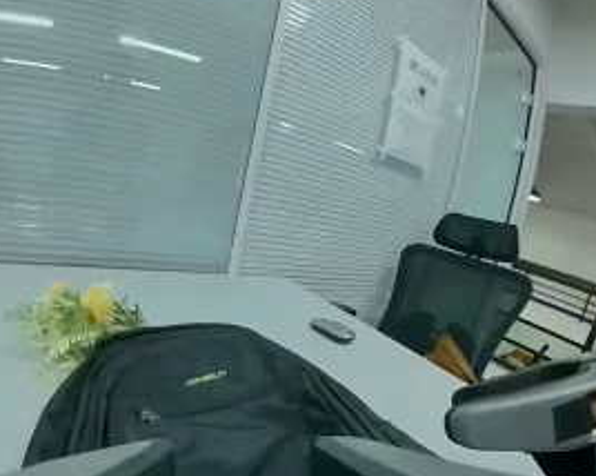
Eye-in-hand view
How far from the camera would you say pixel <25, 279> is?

57.1 centimeters from the camera.

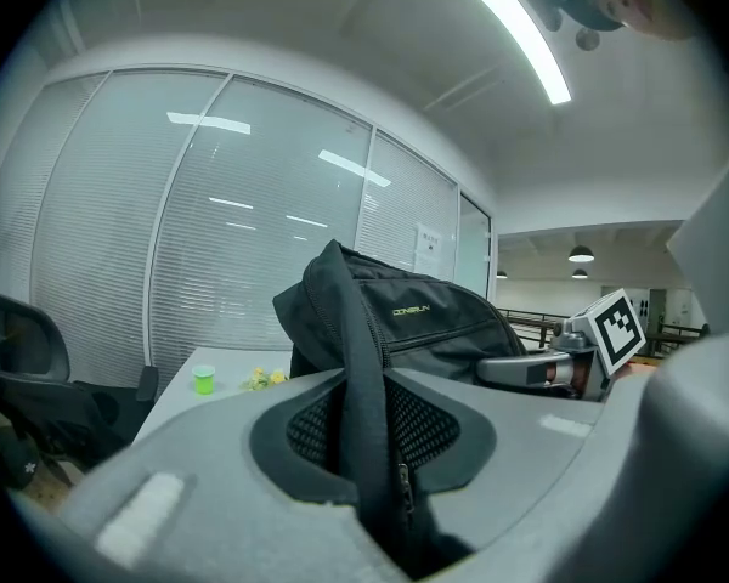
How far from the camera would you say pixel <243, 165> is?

74.2 centimeters from the camera.

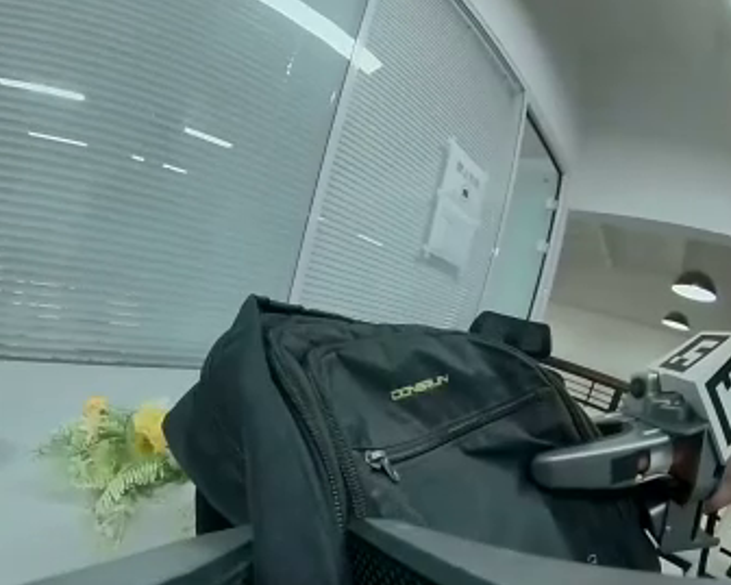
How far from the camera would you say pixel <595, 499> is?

17.1 centimeters from the camera.

